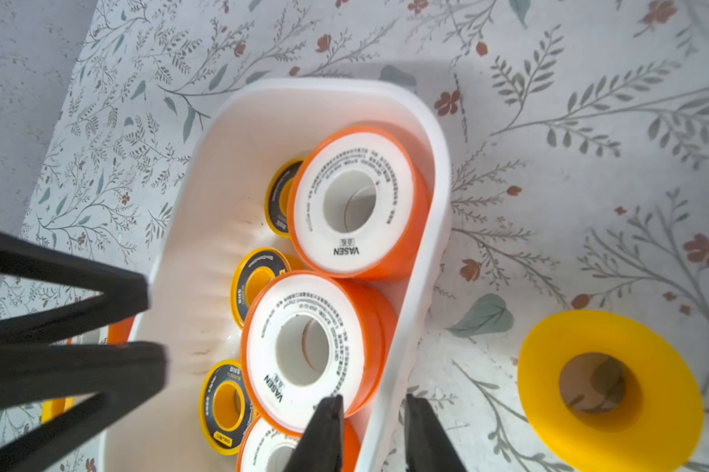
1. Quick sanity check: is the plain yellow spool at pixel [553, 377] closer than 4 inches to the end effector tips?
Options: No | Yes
Yes
